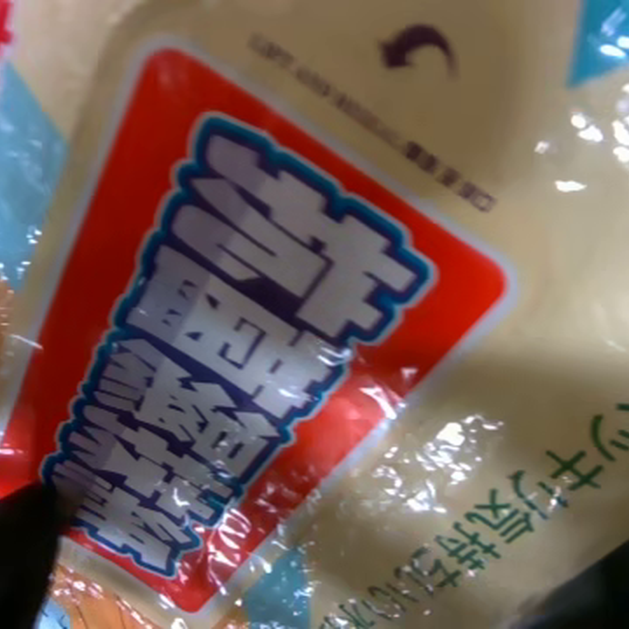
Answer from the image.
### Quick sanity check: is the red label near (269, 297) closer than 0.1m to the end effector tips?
Yes

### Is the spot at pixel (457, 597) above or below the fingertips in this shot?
Below

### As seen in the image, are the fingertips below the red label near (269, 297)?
Yes

